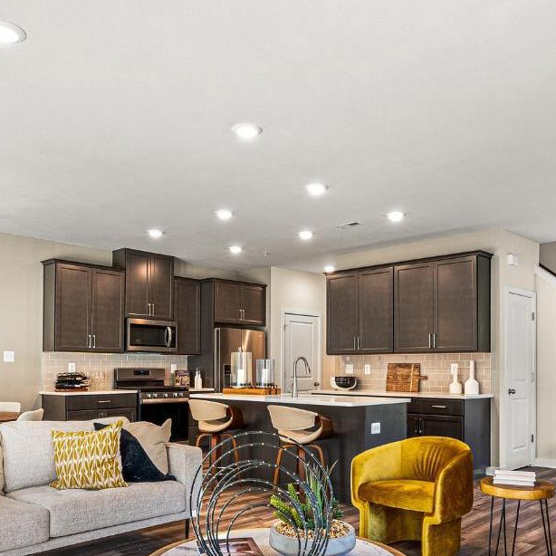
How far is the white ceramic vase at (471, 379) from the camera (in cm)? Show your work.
Endpoints: (471, 360), (471, 395)
Physical size ≈ 39.0 cm
Apparent size = 395 − 360 = 35 px
Focal length ≈ 620 px
Distance from the camera = focal length × physical size ÷ apparent size = 620 × 39.0 ÷ 35 = 690.9 cm
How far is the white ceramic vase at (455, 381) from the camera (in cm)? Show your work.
Endpoints: (455, 363), (455, 394)
Physical size ≈ 35.4 cm
Apparent size = 394 − 363 = 31 px
Distance from the camera = focal length × physical size ÷ apparent size = 620 × 35.4 ÷ 31 = 708.0 cm
